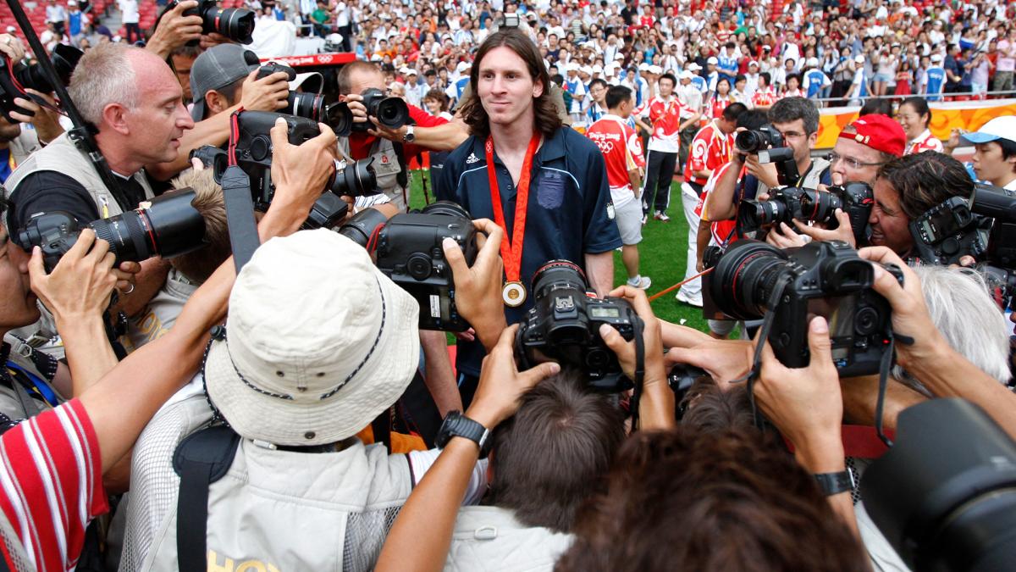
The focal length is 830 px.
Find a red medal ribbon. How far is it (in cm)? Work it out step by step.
Pixel: (520, 208)
Edges: (511, 281), (533, 132)
Size in the image = √((533 − 511)² + (281 − 132)²) = 151 px
Physical size ≈ 32.1 cm
Distance from the camera = focal length × physical size ÷ size in the image = 830 × 32.1 ÷ 151 = 176.4 cm
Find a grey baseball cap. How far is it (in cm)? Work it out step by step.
Pixel: (218, 71)
Edges: (191, 109), (244, 48)
Size in the image = √((244 − 191)² + (109 − 48)²) = 81 px
Physical size ≈ 20.6 cm
Distance from the camera = focal length × physical size ÷ size in the image = 830 × 20.6 ÷ 81 = 211.1 cm
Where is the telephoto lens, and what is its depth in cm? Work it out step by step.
Pixel: (123, 231)
Edges: (17, 239), (202, 223)
Size in the image = √((202 − 17)² + (239 − 223)²) = 186 px
Physical size ≈ 27.7 cm
Distance from the camera = focal length × physical size ÷ size in the image = 830 × 27.7 ÷ 186 = 123.6 cm
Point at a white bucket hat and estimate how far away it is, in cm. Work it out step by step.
Pixel: (311, 343)
Edges: (245, 436), (369, 258)
Size in the image = √((369 − 245)² + (436 − 258)²) = 217 px
Physical size ≈ 25.7 cm
Distance from the camera = focal length × physical size ÷ size in the image = 830 × 25.7 ÷ 217 = 98.3 cm
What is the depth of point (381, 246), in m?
1.29
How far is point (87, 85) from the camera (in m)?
1.74
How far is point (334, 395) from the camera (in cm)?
100.3
